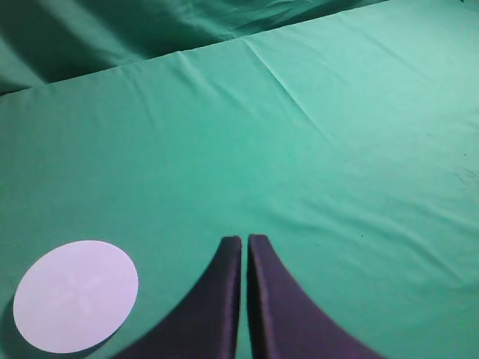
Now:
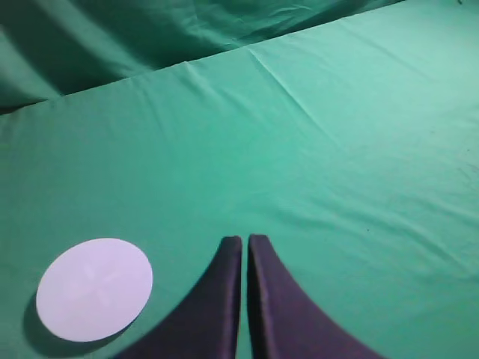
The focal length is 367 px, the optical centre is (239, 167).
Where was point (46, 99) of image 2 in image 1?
[29, 87]
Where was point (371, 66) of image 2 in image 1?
[370, 63]
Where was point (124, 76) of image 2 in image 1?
[114, 65]
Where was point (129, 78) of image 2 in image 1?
[119, 67]
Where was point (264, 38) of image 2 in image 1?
[261, 29]
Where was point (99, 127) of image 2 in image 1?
[87, 118]
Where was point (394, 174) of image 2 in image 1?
[390, 178]
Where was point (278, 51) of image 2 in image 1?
[275, 44]
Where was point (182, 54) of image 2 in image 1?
[176, 44]
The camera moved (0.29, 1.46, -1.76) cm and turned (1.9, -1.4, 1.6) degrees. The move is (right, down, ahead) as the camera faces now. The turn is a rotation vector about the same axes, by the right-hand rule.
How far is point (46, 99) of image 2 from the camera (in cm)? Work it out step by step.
Match in image 1: (29, 87)
Lens distortion: small
With the camera's turn undone = (29, 87) rotated by (-1.9, 1.4, -1.6) degrees = (40, 106)
Parallax in y = 106 - 99 = 7 px, too small to triangulate
Depth by eye ~ 66.7 cm
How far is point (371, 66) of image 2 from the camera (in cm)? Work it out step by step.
Match in image 1: (370, 63)
Lens distortion: small
With the camera's turn undone = (370, 63) rotated by (-1.9, 1.4, -1.6) degrees = (376, 71)
Parallax in x = 376 - 371 = 5 px, too small to triangulate
Depth by eye ~ 66.6 cm
